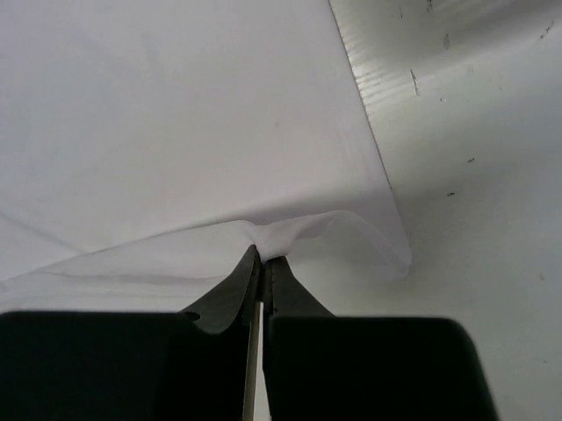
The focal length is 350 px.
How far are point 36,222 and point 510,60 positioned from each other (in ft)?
1.233

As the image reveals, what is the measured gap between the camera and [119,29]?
0.234m

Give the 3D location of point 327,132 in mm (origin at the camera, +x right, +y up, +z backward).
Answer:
(29, 53, -215)

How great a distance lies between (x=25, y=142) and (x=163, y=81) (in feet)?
0.479

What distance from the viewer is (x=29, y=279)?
0.333 metres

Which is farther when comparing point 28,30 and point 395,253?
point 28,30

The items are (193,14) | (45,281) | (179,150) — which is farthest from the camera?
(45,281)

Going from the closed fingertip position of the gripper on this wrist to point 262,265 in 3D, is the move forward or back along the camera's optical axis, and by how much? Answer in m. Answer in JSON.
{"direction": "back", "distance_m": 0.028}

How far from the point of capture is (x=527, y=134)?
0.186m

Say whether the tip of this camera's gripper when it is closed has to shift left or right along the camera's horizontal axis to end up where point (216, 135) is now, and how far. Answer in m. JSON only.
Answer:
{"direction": "left", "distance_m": 0.038}

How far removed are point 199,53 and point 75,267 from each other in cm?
22.1

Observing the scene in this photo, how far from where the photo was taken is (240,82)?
0.221m

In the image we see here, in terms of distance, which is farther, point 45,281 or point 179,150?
point 45,281

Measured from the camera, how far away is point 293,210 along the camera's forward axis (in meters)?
0.236

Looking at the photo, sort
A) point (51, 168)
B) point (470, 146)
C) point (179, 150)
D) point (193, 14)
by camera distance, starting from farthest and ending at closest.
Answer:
point (51, 168) → point (179, 150) → point (193, 14) → point (470, 146)

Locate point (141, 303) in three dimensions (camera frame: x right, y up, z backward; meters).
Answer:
(-0.123, -0.077, -0.301)

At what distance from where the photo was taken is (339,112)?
0.689ft

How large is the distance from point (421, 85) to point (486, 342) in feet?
0.561

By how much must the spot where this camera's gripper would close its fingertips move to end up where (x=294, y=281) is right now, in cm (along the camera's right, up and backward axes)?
(1.0, -0.3, 4.7)

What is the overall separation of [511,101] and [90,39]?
274mm

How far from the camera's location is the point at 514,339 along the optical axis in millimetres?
220

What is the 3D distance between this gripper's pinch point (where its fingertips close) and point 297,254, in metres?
0.097

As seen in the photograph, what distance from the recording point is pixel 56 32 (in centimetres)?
24.7

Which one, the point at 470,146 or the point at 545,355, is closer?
the point at 470,146

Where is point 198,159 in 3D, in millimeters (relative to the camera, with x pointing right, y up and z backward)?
(-59, 40, -245)

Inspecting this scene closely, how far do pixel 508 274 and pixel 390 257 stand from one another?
7.1 cm

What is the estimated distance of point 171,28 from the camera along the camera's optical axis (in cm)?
22.4
